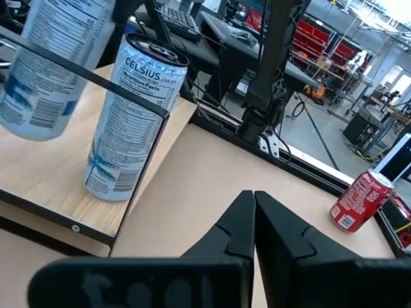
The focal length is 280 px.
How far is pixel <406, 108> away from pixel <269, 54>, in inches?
181.4
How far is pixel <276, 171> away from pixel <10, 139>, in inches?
19.0
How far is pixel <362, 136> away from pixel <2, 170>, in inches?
191.5
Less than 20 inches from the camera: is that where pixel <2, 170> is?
yes
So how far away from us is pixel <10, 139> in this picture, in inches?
11.8
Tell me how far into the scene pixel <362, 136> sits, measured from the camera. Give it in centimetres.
428.7
